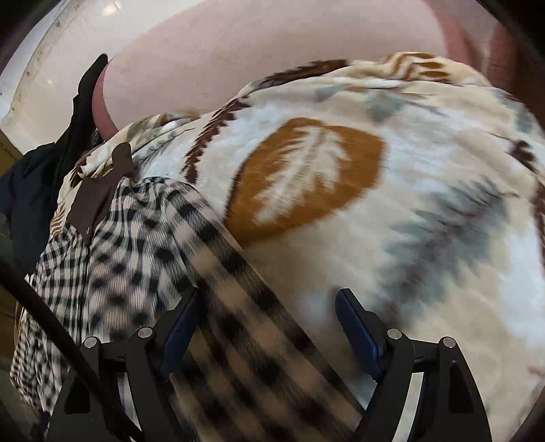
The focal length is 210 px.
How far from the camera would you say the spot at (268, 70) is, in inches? 9.6 in
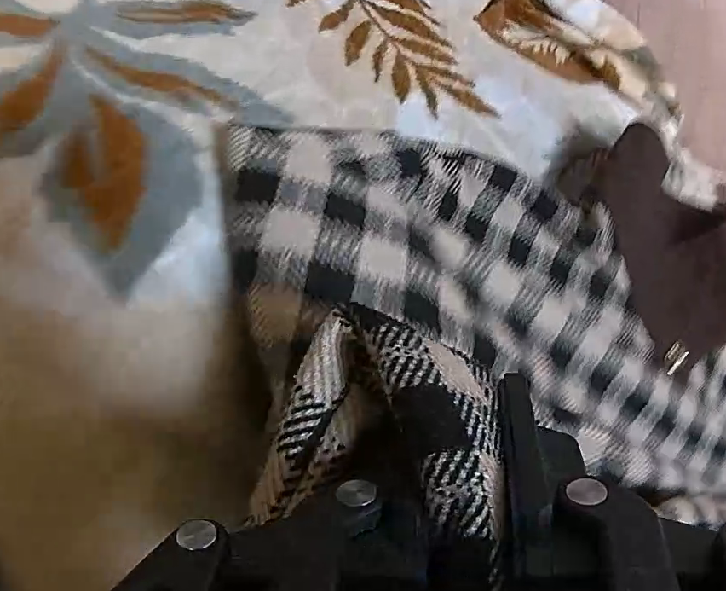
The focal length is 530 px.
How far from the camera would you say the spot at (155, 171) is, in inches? 6.0 in
